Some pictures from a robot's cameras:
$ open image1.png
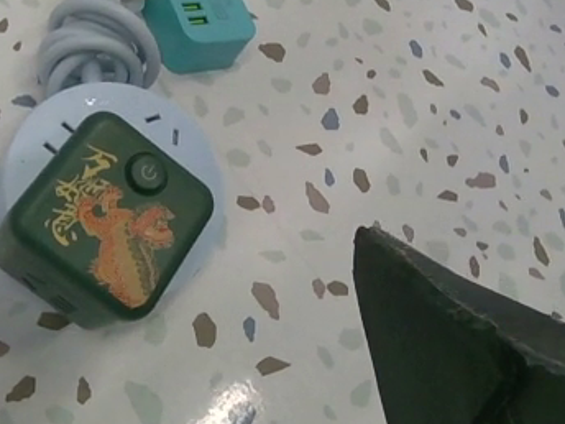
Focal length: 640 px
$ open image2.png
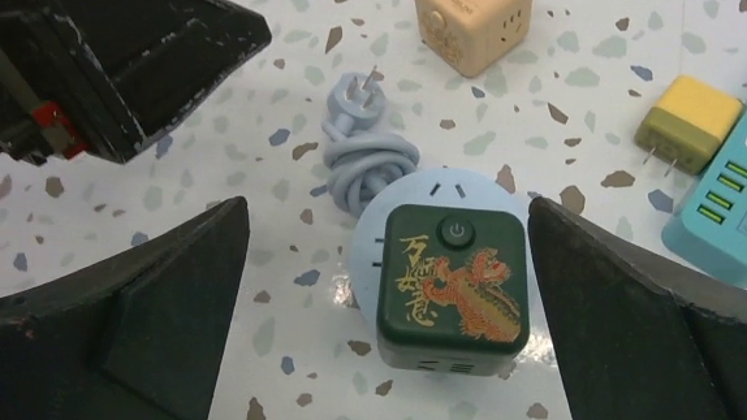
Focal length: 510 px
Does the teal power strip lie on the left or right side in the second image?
right
